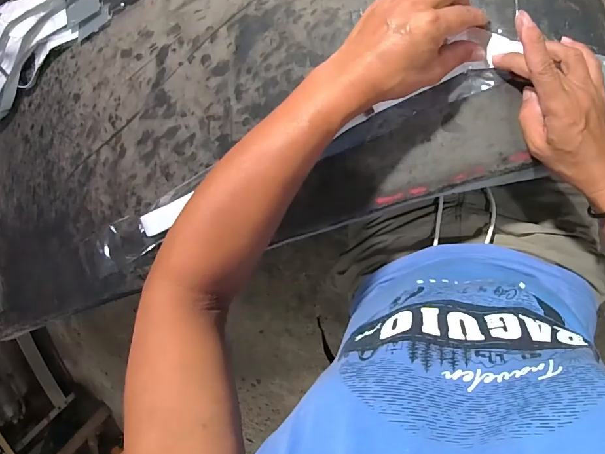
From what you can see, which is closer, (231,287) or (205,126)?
(231,287)

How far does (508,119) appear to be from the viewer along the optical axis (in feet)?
1.041

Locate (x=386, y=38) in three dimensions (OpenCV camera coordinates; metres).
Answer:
(0.056, -0.141, 0.273)

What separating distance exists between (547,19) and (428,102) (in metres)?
0.143

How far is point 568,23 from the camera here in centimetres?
27.5

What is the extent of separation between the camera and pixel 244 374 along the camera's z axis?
1546mm

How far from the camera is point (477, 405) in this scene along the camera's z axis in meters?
0.208

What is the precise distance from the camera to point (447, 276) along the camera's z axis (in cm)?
37.6

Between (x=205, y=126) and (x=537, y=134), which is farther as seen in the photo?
(x=205, y=126)

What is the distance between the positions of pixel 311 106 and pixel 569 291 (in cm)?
36.0

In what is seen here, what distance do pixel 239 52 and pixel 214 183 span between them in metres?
0.183

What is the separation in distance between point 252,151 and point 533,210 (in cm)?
36.2

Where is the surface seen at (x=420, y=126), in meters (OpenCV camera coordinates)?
(0.107, -0.095, 0.354)

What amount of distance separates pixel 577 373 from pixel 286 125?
0.273 m

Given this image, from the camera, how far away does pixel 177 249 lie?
0.299m

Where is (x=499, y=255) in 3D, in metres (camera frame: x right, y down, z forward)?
(0.222, 0.034, 0.417)

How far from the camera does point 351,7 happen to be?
353mm

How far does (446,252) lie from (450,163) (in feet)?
0.419

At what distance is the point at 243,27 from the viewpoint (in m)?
0.398

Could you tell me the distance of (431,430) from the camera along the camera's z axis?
194 mm
